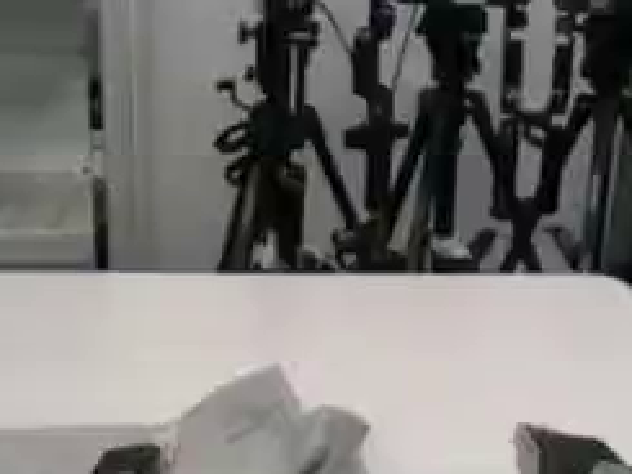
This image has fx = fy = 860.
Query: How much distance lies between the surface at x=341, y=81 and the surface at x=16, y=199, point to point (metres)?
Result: 0.680 m
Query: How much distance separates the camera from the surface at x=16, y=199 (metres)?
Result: 1.278 m
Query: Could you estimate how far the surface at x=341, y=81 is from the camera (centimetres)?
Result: 167.5 cm
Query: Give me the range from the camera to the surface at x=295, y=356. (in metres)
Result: 0.573 m
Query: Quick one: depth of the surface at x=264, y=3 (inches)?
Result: 46.3 in
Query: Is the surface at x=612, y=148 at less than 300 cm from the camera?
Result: Yep
